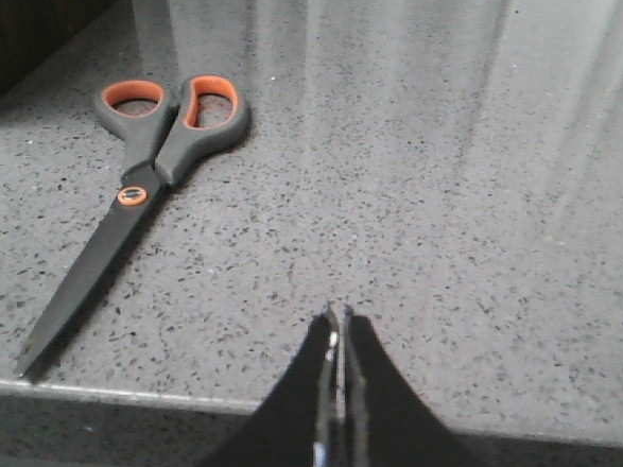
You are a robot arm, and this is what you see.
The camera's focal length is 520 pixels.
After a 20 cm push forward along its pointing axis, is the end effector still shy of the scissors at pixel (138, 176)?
no
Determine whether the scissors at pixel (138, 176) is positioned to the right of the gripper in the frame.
no
